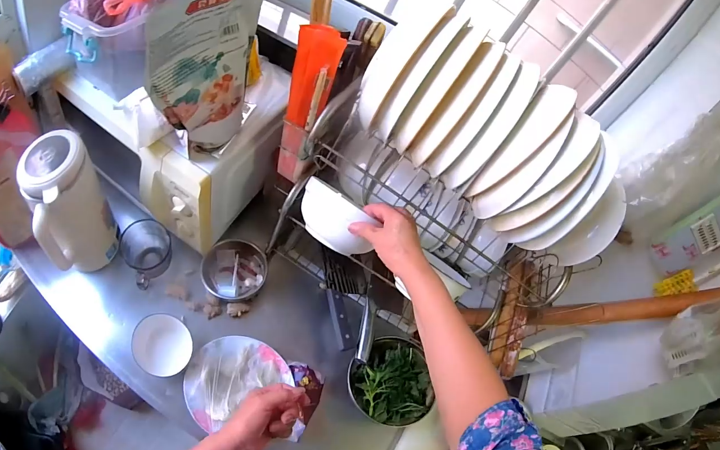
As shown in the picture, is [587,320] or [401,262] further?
[587,320]

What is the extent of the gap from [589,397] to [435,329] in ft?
1.830

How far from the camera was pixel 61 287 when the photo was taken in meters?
0.554

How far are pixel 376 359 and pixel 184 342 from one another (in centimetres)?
35.2

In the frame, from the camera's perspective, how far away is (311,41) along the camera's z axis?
35.3cm

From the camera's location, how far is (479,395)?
0.322 m

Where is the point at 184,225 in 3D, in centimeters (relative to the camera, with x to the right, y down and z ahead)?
(-31.4, 0.1, 56.3)

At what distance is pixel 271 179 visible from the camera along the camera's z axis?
0.724 metres

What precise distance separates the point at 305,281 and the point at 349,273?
125mm

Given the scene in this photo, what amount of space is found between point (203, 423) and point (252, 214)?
1.477ft

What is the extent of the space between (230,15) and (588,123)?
453 mm

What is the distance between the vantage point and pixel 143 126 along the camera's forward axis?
0.404 m

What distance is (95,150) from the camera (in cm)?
65.9

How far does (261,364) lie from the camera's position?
0.578 metres

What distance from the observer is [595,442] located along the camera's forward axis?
77.7cm

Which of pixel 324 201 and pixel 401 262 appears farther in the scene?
pixel 324 201

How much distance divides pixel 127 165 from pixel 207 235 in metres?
0.304

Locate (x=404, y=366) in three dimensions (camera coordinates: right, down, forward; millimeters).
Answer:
(82, 261, 595)

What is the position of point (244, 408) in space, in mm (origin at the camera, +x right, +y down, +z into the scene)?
(-141, 226, 365)

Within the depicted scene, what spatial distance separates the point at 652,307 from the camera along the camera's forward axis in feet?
1.500
